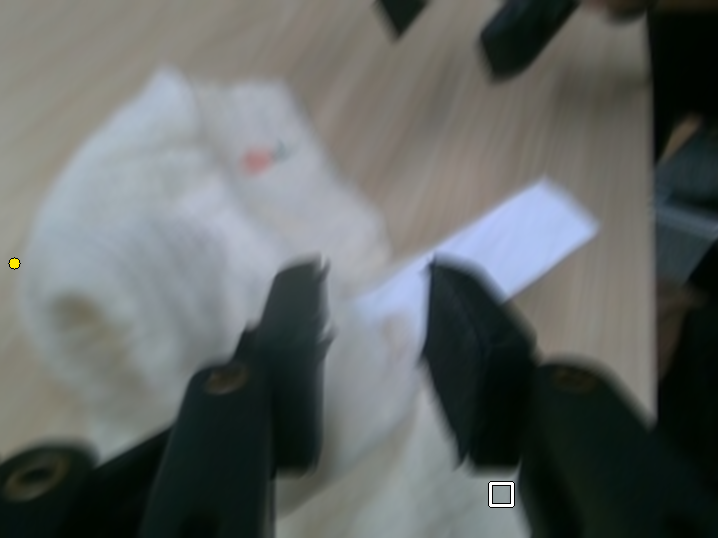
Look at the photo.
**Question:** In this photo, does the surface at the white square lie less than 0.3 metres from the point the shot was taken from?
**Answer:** yes

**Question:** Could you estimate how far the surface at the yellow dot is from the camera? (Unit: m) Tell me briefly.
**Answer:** Looking through the camera, the surface at the yellow dot is about 0.178 metres away.

